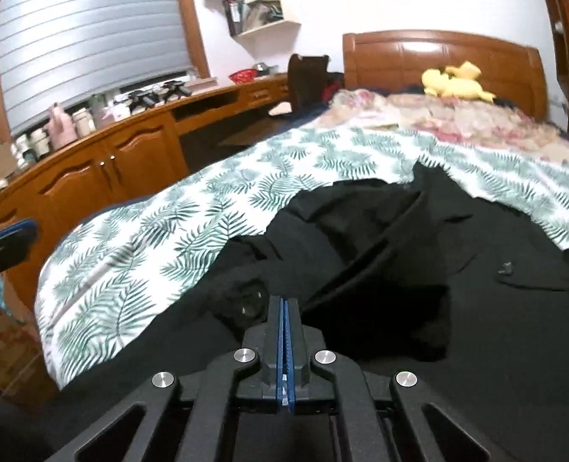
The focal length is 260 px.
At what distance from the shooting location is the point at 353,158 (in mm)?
608

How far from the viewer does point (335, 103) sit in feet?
4.38

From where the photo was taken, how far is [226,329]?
23.4 centimetres

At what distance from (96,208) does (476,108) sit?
184.7 cm

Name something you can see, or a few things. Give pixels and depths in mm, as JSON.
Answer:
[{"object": "black coat", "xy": [437, 260], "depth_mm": 164}]

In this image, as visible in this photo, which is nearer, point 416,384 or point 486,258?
point 416,384

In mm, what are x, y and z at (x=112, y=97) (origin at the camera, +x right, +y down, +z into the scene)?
(-1039, -819, 1183)

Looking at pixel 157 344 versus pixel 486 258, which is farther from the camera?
pixel 486 258

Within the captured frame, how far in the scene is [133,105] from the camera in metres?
1.07

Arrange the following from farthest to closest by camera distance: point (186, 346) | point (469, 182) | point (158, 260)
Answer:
point (469, 182), point (158, 260), point (186, 346)

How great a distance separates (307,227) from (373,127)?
701mm

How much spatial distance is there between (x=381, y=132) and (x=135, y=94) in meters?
1.22

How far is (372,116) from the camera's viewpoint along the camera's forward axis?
1.07m

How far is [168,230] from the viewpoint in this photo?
449 mm

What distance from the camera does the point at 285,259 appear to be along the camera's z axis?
0.29m

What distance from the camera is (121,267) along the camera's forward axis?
366 mm

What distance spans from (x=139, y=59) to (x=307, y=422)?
74.86 inches

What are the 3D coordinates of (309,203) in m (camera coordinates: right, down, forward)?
(0.038, -0.042, 0.392)
